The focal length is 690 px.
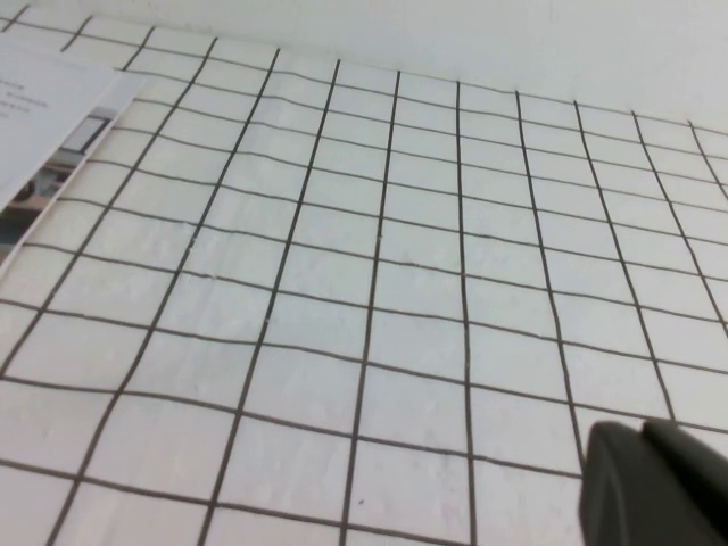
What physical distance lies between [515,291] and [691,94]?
0.914 feet

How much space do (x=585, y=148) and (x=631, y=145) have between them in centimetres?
4.0

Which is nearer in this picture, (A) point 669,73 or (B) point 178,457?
(B) point 178,457

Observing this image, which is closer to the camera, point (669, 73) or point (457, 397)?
point (457, 397)

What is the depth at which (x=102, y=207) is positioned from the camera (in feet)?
1.151

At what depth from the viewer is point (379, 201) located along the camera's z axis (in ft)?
1.296

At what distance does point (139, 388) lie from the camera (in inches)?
10.79

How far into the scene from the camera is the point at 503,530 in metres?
0.254

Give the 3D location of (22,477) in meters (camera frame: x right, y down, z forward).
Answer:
(-0.117, 0.065, 0.240)

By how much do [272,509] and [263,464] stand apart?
0.018m

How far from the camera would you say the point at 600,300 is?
36.2cm

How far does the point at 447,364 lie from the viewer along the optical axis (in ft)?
1.016

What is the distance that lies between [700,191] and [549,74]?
0.139 metres

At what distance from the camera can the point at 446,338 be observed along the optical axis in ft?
1.055

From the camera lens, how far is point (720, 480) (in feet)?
0.309

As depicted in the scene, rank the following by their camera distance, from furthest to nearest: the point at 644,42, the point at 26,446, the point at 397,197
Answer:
1. the point at 644,42
2. the point at 397,197
3. the point at 26,446

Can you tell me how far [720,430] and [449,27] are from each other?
32.8cm

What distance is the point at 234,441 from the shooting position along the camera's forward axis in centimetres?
26.3

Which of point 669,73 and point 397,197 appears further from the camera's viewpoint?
point 669,73

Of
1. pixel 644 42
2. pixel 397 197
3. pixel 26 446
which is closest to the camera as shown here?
pixel 26 446

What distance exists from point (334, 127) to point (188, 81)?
0.338ft

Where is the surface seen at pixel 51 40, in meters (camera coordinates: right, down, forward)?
(-0.208, -0.166, 0.467)

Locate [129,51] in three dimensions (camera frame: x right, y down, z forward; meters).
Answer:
(-0.158, -0.161, 0.473)
